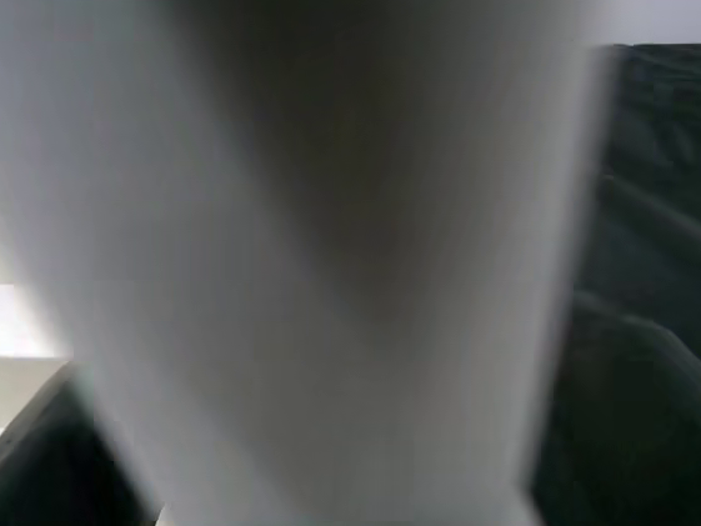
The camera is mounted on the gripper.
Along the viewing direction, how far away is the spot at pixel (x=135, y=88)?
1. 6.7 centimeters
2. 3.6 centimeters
1
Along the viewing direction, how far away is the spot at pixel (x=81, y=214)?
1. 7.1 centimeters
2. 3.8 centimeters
1
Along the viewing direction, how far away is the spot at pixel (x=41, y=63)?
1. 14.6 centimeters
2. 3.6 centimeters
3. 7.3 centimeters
3
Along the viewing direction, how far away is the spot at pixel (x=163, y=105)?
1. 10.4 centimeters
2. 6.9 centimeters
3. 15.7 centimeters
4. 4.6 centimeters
2
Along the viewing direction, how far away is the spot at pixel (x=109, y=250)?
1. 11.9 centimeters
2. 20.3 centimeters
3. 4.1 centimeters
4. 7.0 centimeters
4
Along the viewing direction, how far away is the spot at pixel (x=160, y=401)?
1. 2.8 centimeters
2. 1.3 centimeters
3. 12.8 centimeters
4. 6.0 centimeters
4
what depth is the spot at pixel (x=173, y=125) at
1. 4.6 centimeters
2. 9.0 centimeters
2
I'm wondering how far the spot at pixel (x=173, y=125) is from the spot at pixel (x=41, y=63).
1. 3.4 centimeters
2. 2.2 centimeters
2
